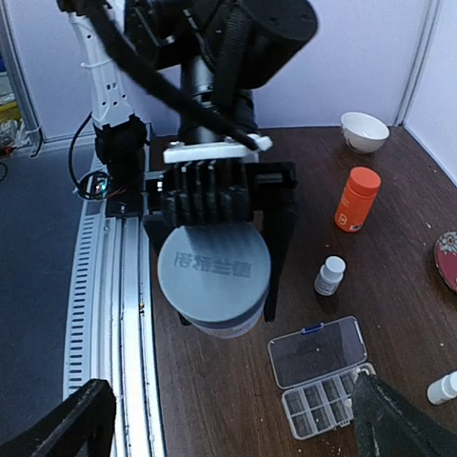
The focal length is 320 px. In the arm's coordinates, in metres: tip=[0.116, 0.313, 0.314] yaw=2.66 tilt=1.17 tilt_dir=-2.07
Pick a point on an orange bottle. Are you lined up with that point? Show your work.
Orange bottle: pixel (364, 181)
Where the gripper would land, going straight down: (222, 452)
Offset right in the image: about 0.215 m
Offset up in the image: about 0.349 m
Image right, in the arm's axes = (cos(yaw), sin(yaw)) = (cos(2.66), sin(2.66)) = (-0.886, 0.463)
Image up, in the arm's axes = (-sin(yaw), cos(yaw)) = (-0.463, -0.886)
Move = offset right * image right + offset up * image up = 0.215 * (-0.886, 0.463) + 0.349 * (-0.463, -0.886) = (-0.352, -0.210) m
Goal = tip + move = (0.116, 0.313) + (-0.352, -0.210) = (-0.236, 0.103) m
Distance to move = sqrt((-0.352)^2 + (-0.210)^2) = 0.410 m
Lined up (within 0.02 m)? 0.410 >= 0.02, so no
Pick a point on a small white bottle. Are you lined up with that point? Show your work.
Small white bottle: pixel (450, 386)
Where the gripper would land, going straight down: (222, 452)
Offset right in the image: about 0.283 m
Offset up in the image: about 0.039 m
Image right, in the arm's axes = (cos(yaw), sin(yaw)) = (cos(2.66), sin(2.66)) = (-0.886, 0.463)
Image up, in the arm's axes = (-sin(yaw), cos(yaw)) = (-0.463, -0.886)
Move = offset right * image right + offset up * image up = 0.283 * (-0.886, 0.463) + 0.039 * (-0.463, -0.886) = (-0.269, 0.096) m
Goal = tip + move = (0.116, 0.313) + (-0.269, 0.096) = (-0.153, 0.409) m
Distance to move = sqrt((-0.269)^2 + 0.096^2) = 0.286 m
Lined up (within 0.02 m)? 0.286 >= 0.02, so no
